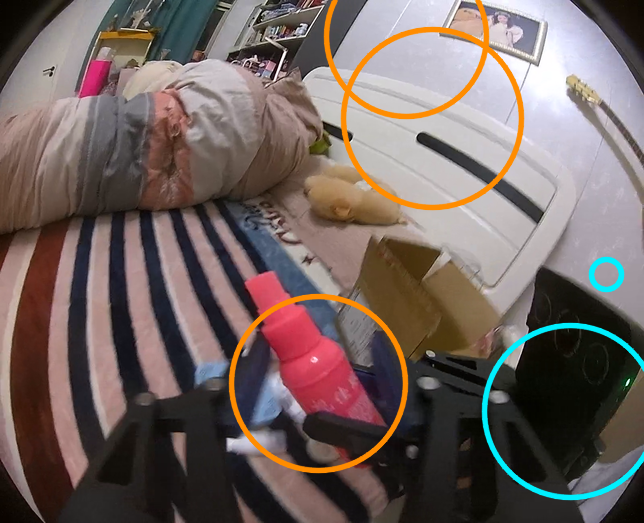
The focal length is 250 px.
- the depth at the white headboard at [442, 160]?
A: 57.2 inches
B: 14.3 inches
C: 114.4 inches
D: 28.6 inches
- D
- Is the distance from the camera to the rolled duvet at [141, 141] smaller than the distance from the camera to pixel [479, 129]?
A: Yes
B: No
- A
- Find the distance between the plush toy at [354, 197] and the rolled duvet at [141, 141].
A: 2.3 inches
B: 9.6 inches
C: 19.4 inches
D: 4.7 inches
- C
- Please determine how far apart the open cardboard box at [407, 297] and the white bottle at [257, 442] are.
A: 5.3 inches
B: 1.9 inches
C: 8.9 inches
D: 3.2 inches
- C
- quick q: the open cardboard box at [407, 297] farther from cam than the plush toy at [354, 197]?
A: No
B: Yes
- A
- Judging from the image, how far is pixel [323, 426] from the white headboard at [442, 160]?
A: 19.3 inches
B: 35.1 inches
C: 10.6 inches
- B
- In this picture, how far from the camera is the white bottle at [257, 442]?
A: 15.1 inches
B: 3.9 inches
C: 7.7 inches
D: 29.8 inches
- C
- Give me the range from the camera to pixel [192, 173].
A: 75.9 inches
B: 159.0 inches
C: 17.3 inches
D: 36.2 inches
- C
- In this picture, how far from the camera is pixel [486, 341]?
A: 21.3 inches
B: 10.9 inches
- A
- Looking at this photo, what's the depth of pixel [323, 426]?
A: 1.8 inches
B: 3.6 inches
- B
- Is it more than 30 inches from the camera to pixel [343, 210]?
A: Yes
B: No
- B
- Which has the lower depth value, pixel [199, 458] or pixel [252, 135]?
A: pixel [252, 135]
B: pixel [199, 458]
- B
